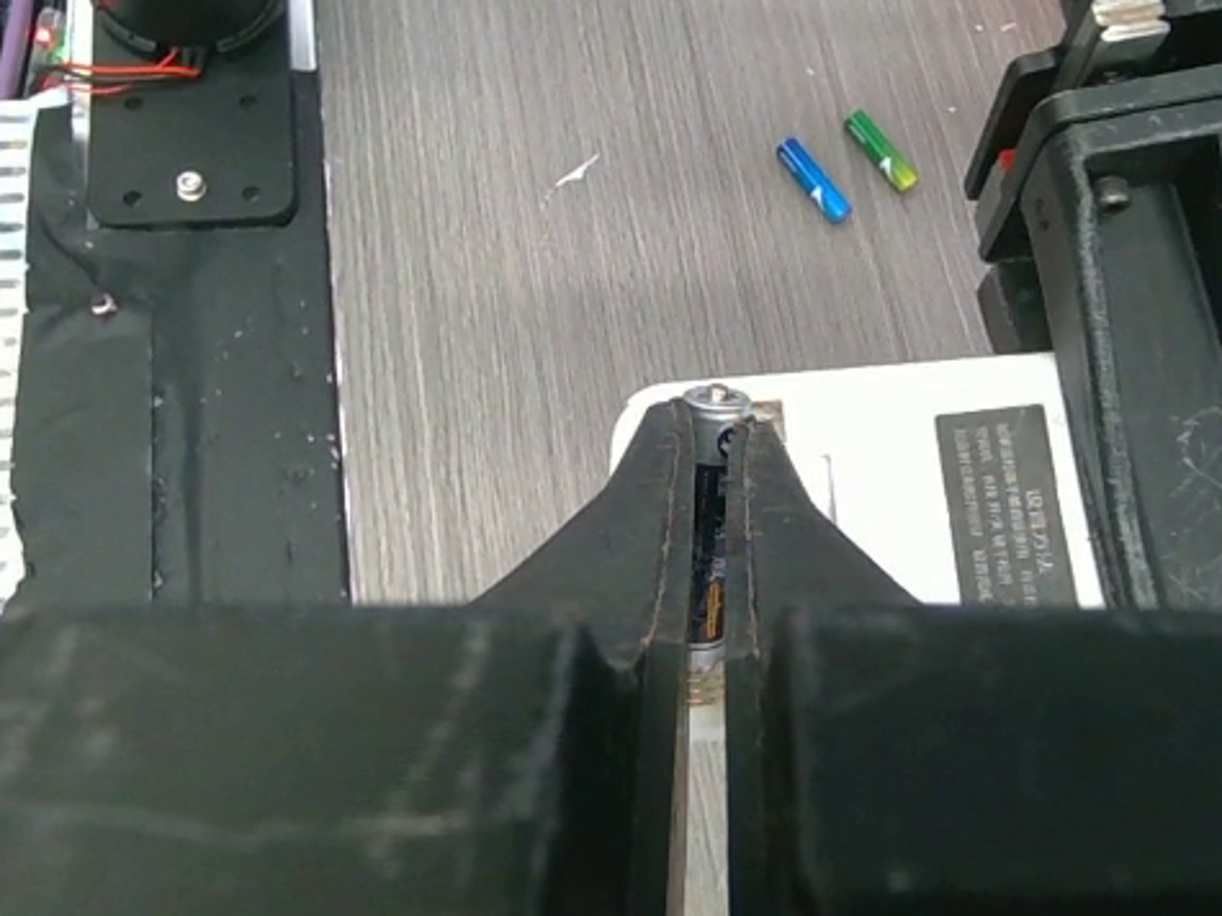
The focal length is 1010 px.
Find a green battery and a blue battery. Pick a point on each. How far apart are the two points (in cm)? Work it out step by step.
Green battery: at (863, 127), depth ≈ 45.9 cm
Blue battery: at (793, 153), depth ≈ 44.3 cm
Gap in the image plane ≈ 3.6 cm
Depth gap = 45.9 − 44.3 = 1.6 cm
Straight-line distance = √(gap in the image plane² + depth gap²) = √(3.6² + 1.6²) = 3.9 cm
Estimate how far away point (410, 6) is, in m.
0.431
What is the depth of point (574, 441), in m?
0.383
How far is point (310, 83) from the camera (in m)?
0.406
